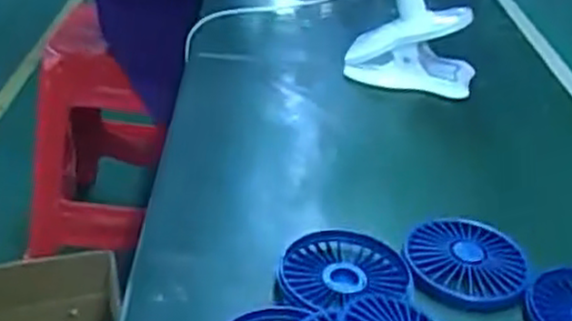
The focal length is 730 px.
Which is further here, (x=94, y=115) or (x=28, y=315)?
(x=94, y=115)

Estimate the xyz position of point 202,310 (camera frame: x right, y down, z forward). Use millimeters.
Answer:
(-51, 92, 449)

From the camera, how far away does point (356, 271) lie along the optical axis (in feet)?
1.599

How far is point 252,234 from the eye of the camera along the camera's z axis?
525mm

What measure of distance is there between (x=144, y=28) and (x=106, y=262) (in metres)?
0.401

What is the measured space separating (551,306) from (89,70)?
3.173ft

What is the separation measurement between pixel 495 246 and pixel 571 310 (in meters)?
0.068

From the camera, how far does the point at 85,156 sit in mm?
1714

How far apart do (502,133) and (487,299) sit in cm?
34.3

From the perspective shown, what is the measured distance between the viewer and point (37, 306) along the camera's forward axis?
1210 mm

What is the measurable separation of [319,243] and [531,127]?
0.371 metres

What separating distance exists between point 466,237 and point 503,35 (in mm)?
396

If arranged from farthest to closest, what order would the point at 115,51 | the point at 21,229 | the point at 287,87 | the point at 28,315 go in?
1. the point at 21,229
2. the point at 115,51
3. the point at 28,315
4. the point at 287,87

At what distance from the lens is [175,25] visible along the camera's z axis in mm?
1225

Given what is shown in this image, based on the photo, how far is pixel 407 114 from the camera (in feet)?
2.532

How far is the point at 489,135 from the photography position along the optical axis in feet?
2.550

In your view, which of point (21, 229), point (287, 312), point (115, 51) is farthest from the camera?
point (21, 229)

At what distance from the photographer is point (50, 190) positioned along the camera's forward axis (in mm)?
1406

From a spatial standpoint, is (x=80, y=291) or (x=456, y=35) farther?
(x=80, y=291)

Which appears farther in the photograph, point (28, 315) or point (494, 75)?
point (28, 315)

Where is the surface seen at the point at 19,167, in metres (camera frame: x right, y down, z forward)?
(-0.606, 0.016, 1.676)

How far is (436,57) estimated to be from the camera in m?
0.791

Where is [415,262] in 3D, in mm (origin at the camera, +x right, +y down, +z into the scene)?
(91, 71, 508)
